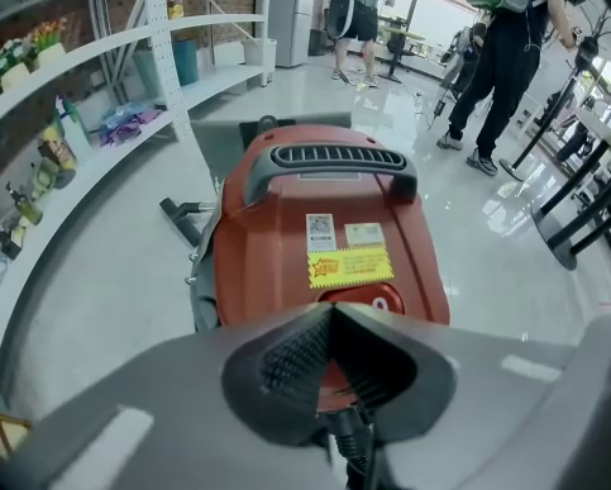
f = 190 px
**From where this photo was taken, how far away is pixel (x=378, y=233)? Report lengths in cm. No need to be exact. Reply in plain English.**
The depth is 13 cm.

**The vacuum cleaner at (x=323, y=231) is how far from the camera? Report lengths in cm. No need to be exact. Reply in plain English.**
Somewhere near 13 cm.

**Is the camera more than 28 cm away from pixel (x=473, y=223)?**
Yes

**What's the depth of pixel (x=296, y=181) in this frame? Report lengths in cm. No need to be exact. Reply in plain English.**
The depth is 15 cm.

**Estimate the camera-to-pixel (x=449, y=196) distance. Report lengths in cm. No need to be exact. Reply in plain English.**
Pixel (x=449, y=196) sits about 77 cm away.

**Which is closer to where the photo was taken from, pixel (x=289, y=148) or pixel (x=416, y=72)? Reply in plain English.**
That would be pixel (x=289, y=148).

